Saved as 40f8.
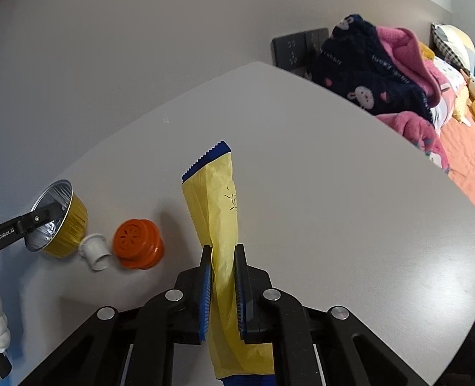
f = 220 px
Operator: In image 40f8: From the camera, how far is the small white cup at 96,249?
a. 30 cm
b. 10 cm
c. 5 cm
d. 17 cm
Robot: d
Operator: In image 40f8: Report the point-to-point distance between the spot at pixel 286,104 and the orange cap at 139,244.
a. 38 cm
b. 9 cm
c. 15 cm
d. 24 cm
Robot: d
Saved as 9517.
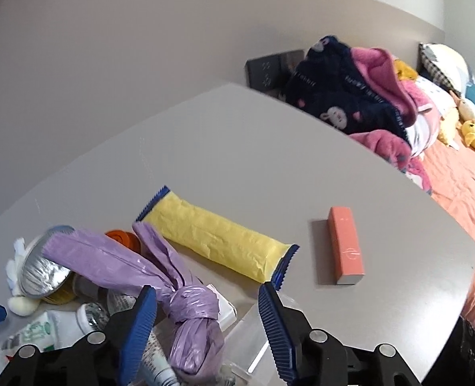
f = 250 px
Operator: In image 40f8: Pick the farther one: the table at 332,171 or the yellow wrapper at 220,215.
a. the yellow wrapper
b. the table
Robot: b
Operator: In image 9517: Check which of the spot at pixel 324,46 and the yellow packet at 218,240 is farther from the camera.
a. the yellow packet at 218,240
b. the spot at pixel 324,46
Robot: b
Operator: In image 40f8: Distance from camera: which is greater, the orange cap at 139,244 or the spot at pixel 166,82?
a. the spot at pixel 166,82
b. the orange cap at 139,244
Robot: a
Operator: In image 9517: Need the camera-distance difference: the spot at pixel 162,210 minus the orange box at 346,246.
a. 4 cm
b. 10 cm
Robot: a
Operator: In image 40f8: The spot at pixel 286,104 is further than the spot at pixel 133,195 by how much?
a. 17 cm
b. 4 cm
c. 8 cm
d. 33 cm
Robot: b
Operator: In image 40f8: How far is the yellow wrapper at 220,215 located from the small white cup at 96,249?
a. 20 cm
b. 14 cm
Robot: b
